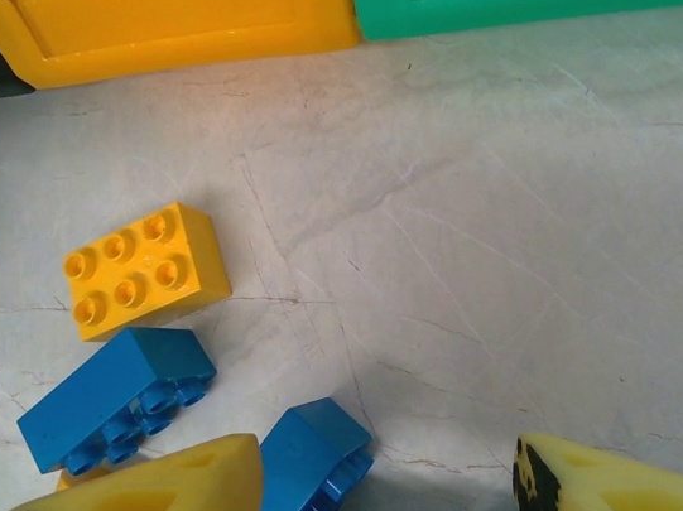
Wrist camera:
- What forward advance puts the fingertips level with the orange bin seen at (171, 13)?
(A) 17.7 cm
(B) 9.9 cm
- (B)
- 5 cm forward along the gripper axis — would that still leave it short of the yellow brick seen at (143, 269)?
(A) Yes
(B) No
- (A)
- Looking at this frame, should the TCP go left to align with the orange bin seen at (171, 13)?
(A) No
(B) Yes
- (B)
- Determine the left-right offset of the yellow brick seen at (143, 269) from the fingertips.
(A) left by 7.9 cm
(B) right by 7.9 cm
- (A)
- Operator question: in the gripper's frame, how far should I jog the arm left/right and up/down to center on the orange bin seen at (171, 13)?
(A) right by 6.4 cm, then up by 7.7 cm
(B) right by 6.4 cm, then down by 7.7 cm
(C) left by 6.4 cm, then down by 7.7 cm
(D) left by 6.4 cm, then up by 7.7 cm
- (D)
